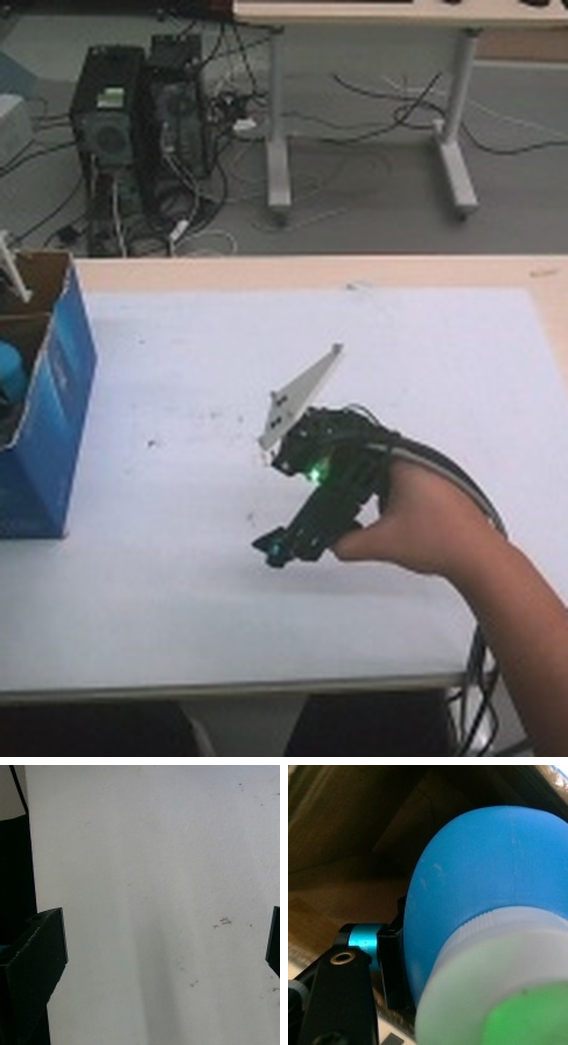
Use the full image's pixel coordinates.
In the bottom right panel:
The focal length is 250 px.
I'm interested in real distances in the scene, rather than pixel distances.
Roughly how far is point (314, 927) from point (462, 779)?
16.7 centimetres

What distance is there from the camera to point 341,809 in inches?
4.81

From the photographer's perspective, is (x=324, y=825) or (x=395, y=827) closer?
(x=324, y=825)

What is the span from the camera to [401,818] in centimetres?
23.2

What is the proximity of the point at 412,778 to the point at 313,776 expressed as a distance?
0.13m

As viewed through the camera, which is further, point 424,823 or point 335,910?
point 424,823

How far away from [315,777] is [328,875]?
0.07 meters

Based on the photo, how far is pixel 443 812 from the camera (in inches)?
8.92

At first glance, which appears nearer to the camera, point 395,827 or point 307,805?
point 307,805

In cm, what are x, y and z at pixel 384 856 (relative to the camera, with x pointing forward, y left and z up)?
(24.1, 3.9, 4.4)

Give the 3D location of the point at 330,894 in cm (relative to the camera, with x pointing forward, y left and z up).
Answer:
(13.2, 4.6, 0.5)

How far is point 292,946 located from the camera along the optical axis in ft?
0.30

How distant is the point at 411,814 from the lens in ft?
0.76

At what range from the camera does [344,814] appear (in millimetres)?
130

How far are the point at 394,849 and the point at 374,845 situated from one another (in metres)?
0.02

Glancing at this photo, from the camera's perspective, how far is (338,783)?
0.10 m

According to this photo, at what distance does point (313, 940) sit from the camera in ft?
0.31
